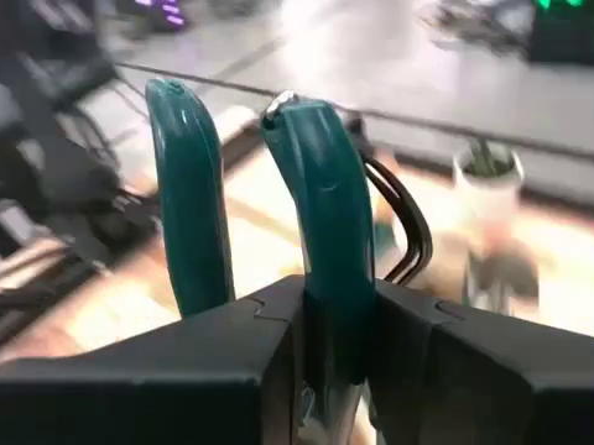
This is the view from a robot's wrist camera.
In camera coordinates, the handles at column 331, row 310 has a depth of 3.3 in.
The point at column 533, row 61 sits 102.8 in from the camera.
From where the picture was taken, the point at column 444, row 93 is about 97.6 in away.
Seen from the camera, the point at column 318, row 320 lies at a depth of 3.4 in.
